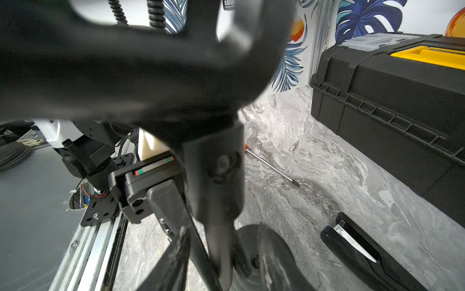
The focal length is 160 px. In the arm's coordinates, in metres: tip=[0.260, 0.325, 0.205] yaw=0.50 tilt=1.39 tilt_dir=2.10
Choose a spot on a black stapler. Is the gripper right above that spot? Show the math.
Black stapler: at (364, 252)
Spot straight below the gripper: below the image
Error right in the image ≈ 0.171 m
Error up in the image ≈ 0.050 m
Image right, in the arm's axes = (cos(yaw), sin(yaw)) = (cos(0.50), sin(0.50)) = (0.878, 0.479)
Image up, in the arm's axes = (-sin(yaw), cos(yaw)) = (-0.479, 0.878)
Move = error right × image right + error up × image up = 0.171 × (0.878, 0.479) + 0.050 × (-0.479, 0.878) = (0.126, 0.126) m
New position = tip + move = (0.260, 0.325) + (0.126, 0.126) = (0.386, 0.451) m
Distance to move = √(0.126² + 0.126²) = 0.178 m
Lined up (within 0.02 m)? 0.178 ≥ 0.02, so no
